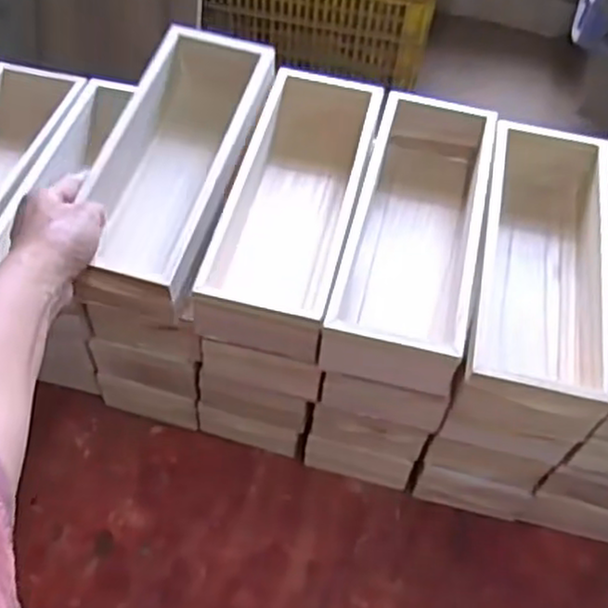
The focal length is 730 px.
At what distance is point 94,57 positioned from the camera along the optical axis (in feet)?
4.88

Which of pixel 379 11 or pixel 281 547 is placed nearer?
pixel 281 547

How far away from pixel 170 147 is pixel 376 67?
1088 millimetres

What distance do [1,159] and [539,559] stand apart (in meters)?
0.69

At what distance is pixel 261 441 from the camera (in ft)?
2.39

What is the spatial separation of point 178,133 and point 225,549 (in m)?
0.41

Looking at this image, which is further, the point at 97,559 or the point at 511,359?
the point at 97,559

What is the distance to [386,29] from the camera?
63.46 inches

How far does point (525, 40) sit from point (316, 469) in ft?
4.79

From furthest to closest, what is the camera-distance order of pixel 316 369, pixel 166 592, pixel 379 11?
pixel 379 11
pixel 166 592
pixel 316 369

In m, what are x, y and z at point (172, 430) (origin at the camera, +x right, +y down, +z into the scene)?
(-0.136, 0.130, 0.742)

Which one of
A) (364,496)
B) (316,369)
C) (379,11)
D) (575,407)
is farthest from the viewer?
(379,11)

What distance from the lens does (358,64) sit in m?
1.70

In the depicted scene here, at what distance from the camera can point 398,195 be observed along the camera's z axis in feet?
2.25

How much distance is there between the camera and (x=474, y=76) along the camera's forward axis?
6.209ft

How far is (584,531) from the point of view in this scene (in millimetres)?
676

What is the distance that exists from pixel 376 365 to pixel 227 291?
13.8 cm

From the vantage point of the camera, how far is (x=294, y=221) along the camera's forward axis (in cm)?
66.7

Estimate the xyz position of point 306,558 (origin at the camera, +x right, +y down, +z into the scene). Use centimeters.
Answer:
(0.3, 23.9, 67.5)

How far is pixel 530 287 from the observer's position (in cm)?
63.6

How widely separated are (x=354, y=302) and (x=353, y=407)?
0.09 m

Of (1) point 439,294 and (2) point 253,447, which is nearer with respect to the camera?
(1) point 439,294

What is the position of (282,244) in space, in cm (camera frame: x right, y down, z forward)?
(-1.9, -5.3, 65.0)
